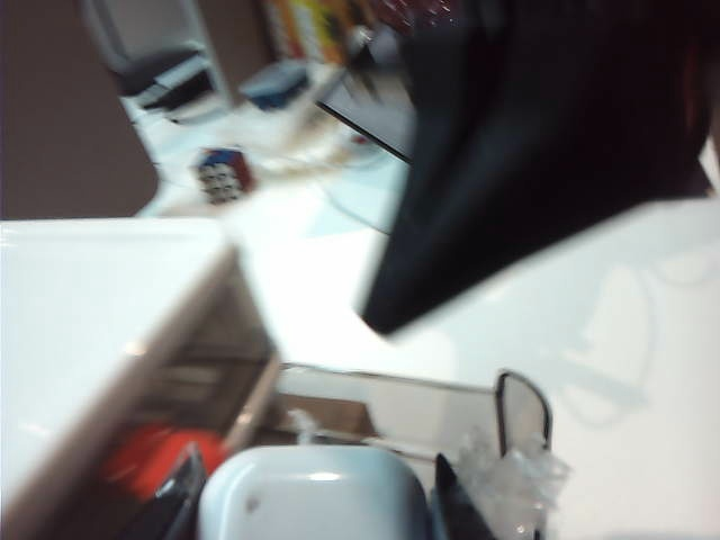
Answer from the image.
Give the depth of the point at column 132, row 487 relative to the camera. Around 125 millimetres
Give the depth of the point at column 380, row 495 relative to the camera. Around 87 millimetres
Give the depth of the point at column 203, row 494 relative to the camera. Around 85 millimetres
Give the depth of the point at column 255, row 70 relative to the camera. Around 943 millimetres
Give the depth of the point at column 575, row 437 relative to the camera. Around 343 millimetres
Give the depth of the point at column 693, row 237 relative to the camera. Around 475 millimetres
